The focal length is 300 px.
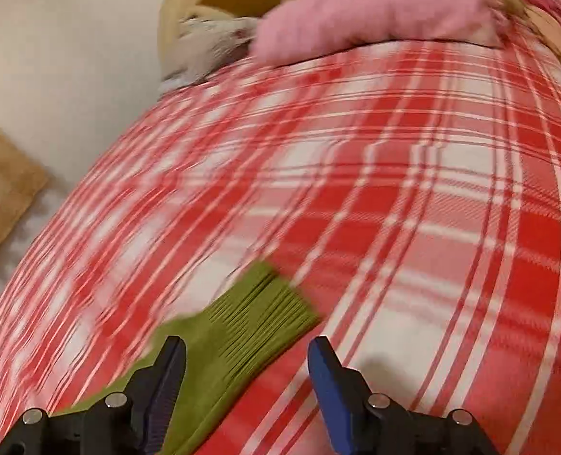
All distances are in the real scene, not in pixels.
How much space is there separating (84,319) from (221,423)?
283 millimetres

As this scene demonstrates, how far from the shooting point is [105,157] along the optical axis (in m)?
1.039

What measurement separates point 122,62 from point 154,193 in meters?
1.855

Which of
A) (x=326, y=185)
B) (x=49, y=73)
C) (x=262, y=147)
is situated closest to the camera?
(x=326, y=185)

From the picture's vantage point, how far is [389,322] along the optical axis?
0.157 metres

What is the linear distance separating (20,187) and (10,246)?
408mm

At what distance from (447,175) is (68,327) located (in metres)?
0.489

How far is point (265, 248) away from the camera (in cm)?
24.3

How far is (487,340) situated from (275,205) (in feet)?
0.678

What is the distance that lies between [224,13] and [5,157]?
1.537 metres

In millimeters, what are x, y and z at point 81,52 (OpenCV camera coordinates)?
(-1295, -1293, 1435)

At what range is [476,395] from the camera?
0.106m

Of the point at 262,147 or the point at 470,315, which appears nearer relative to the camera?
the point at 470,315

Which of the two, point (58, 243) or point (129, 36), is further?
point (129, 36)

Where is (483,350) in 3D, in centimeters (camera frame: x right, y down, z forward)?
(11.0, 5.9, 12.0)

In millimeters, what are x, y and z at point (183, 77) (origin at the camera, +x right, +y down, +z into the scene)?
(-341, -579, 973)

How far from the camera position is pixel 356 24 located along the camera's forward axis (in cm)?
40.8

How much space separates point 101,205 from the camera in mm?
593

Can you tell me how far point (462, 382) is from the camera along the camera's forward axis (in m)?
0.115

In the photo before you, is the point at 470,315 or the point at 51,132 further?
the point at 51,132

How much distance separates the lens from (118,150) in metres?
0.951

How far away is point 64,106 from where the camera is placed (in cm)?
146.2

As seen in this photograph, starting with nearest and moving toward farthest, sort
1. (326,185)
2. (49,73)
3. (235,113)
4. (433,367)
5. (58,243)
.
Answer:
1. (433,367)
2. (326,185)
3. (235,113)
4. (58,243)
5. (49,73)
